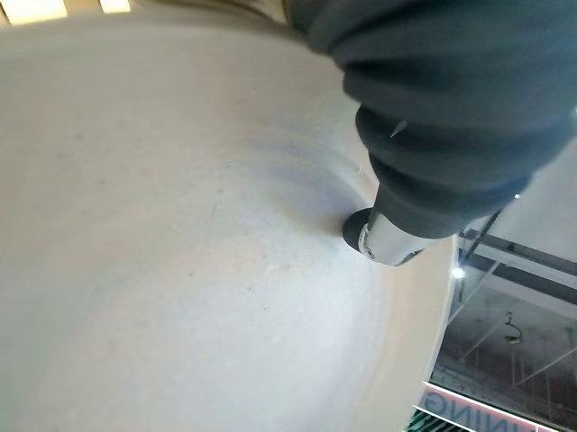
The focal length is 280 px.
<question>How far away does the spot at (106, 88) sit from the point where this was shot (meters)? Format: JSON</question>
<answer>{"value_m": 0.078}</answer>
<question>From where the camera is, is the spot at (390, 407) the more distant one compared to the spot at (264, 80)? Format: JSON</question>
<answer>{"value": true}</answer>
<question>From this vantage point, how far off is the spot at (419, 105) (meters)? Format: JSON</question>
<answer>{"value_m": 0.053}</answer>
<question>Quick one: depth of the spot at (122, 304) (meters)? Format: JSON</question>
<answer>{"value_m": 0.102}</answer>
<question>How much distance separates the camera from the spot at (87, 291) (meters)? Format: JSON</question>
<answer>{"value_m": 0.095}</answer>
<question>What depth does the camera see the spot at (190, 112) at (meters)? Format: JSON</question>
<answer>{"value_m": 0.093}</answer>
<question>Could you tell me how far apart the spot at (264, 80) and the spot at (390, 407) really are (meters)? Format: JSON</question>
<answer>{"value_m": 0.168}</answer>
